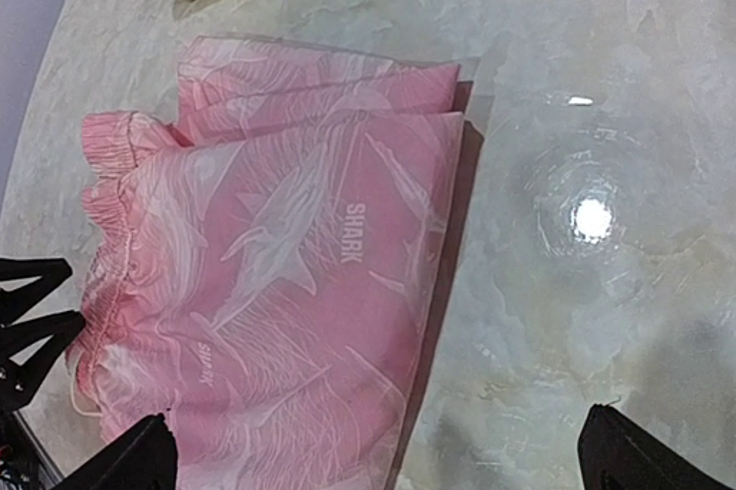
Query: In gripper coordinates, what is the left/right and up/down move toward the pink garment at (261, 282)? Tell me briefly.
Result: Shift 51 mm left and 38 mm down.
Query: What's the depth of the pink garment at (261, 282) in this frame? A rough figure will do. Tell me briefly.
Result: Estimated at 213 mm.
